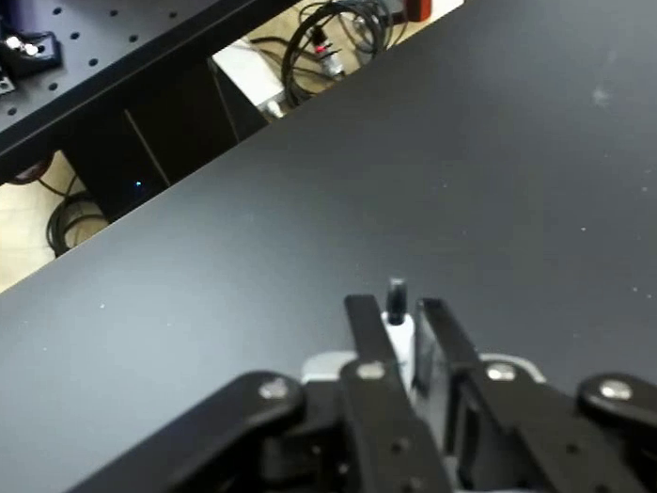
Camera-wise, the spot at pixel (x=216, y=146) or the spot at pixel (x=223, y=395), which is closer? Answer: The spot at pixel (x=223, y=395).
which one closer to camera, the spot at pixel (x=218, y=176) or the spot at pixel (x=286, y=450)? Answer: The spot at pixel (x=286, y=450).
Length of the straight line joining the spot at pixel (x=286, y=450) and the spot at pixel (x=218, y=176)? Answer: About 366 mm.
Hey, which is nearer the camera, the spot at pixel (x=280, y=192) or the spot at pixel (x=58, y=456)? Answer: The spot at pixel (x=58, y=456).
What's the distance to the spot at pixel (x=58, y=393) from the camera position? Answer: About 408 mm.
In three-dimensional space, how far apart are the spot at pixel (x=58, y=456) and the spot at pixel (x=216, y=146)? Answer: About 304 mm.
